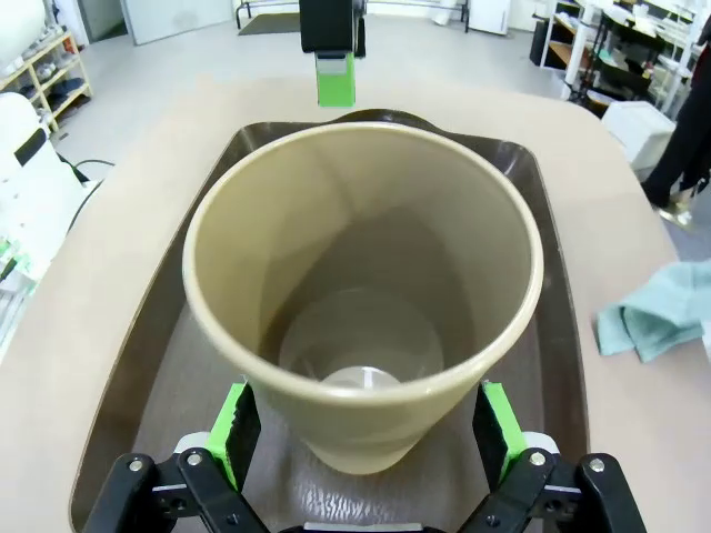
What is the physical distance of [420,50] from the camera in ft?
8.452

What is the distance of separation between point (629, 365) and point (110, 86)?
3519mm

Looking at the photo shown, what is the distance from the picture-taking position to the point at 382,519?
18.6 centimetres

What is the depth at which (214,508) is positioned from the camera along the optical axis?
77 millimetres

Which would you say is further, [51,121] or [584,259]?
[51,121]

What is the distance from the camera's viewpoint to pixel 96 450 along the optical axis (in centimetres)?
18.5

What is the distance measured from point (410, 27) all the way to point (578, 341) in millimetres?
3432

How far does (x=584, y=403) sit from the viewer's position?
0.648 feet

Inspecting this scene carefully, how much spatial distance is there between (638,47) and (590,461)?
8.649 feet

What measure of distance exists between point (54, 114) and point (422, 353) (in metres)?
3.131

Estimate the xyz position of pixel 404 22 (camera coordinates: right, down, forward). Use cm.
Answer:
(38.3, -216.1, 296.9)

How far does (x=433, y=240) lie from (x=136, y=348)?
0.659ft

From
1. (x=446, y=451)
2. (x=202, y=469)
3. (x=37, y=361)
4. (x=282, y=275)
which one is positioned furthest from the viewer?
(x=37, y=361)

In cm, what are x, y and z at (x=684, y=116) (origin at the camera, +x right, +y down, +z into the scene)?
(149.5, -73.5, 131.7)

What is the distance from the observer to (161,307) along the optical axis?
0.829 ft

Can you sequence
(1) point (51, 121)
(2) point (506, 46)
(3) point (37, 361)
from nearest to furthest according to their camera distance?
(3) point (37, 361) → (1) point (51, 121) → (2) point (506, 46)

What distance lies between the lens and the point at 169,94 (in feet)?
7.518

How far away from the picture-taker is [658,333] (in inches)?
9.64

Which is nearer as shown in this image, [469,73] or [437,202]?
[437,202]

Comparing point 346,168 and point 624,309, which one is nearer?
point 346,168

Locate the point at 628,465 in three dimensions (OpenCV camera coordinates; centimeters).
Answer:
(16.8, 11.9, 19.3)

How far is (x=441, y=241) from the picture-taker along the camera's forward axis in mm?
133

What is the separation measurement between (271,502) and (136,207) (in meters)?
0.289
